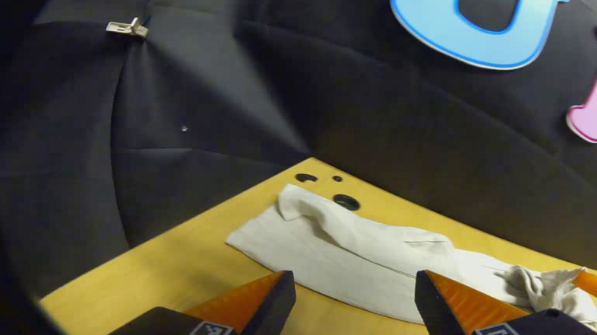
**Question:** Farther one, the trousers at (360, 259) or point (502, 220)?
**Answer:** My answer is point (502, 220).

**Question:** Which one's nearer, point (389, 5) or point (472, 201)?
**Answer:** That's point (389, 5).

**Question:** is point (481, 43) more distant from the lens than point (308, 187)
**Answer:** no

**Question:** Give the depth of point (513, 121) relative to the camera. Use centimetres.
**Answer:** That's 30.1 cm.

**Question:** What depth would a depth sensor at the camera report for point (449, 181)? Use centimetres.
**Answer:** 42.3 cm from the camera.

